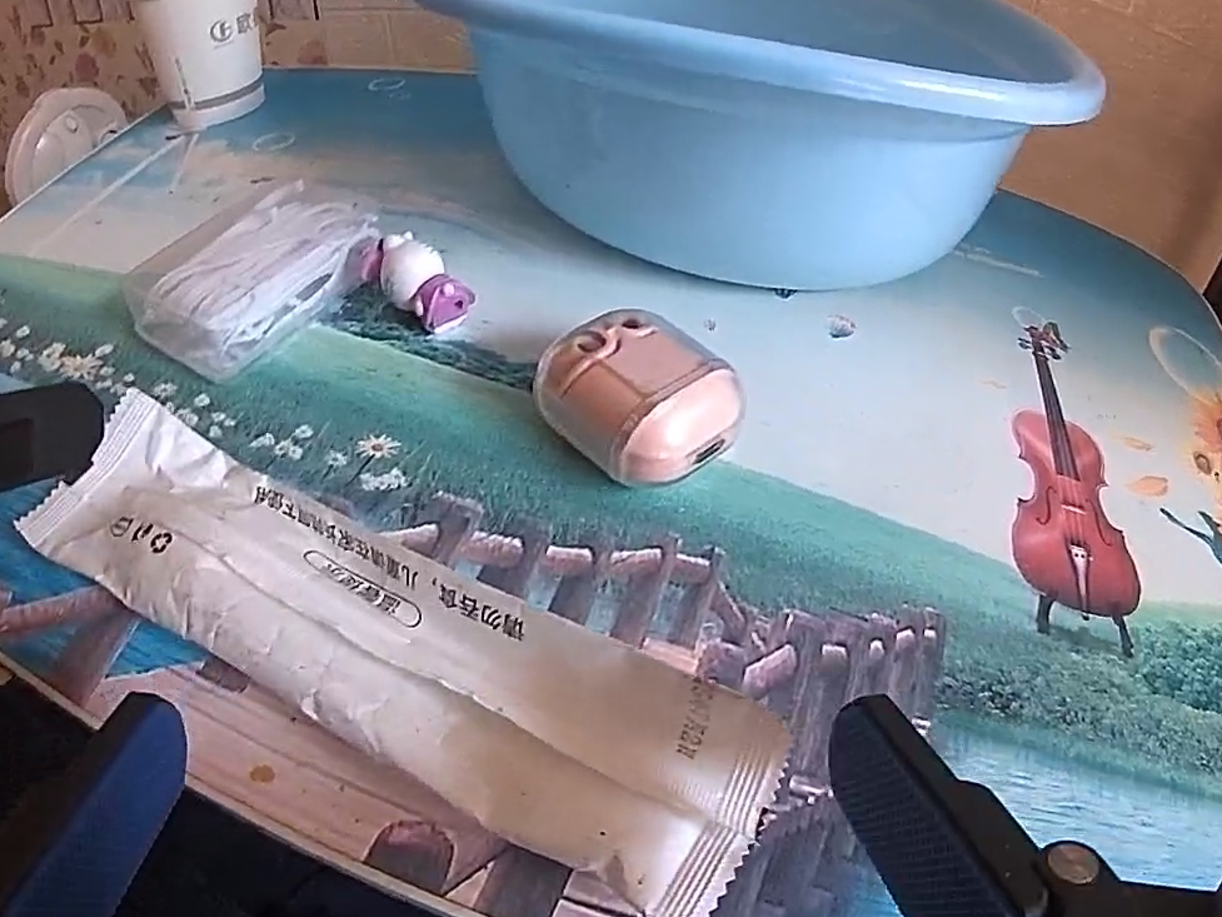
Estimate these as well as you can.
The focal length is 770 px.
In this picture, how far from the camera is the white paper cup near (203, 28)?
[A] 5.7 inches
[B] 12.5 inches
[C] 8.4 inches
B

In this picture, how far from the camera is the pink case?
[A] 12.3 inches
[B] 6.9 inches
B

In this picture, how far from the camera is the long white wrapper?
[A] 5.0 inches
[B] 9.7 inches
[C] 18.7 inches
[D] 36.0 inches
A

In this picture, how far from the camera is the light blue basin?
[A] 6.6 inches
[B] 4.5 inches
A

In this picture, how far from the camera is the small purple-and-white toy?
[A] 8.7 inches
[B] 5.3 inches
A

Could a parallel gripper set to 3 inches close around the pink case?
[A] Yes
[B] No
A

